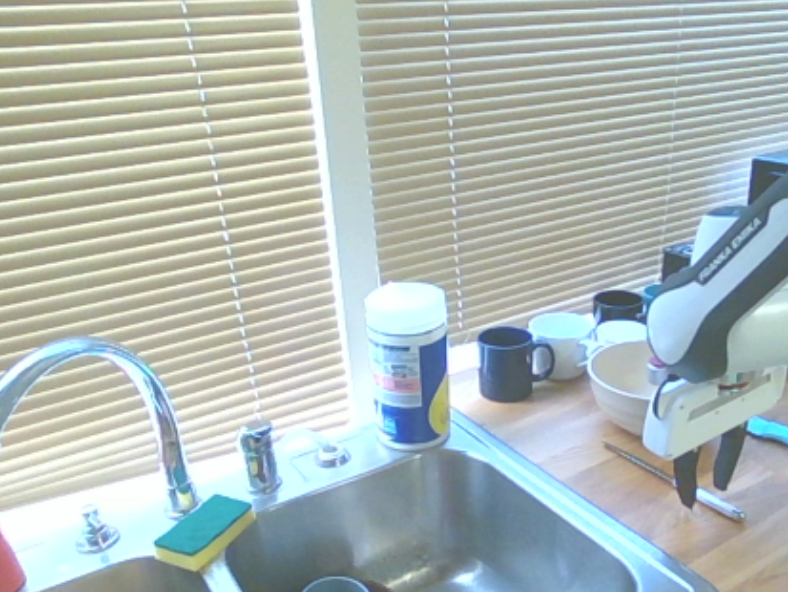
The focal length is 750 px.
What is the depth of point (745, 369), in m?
0.665
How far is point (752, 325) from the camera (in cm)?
64.3
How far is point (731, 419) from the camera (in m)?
0.835
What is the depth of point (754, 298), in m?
0.580
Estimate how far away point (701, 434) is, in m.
0.811
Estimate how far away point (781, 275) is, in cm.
55.4
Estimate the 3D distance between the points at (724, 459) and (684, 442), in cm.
12.9
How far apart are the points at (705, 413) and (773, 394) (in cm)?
12.1
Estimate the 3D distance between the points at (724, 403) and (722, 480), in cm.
13.5
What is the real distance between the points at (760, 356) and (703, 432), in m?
0.178
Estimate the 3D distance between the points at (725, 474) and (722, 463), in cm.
1.4
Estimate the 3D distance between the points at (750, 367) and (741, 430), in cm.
23.1
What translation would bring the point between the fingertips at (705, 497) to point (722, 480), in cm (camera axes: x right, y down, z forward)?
2.5, -1.8, 1.2
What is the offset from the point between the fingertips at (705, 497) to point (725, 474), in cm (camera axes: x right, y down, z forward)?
2.6, -2.6, 0.4
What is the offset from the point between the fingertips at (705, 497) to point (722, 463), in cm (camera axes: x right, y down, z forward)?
2.2, -4.0, 0.4
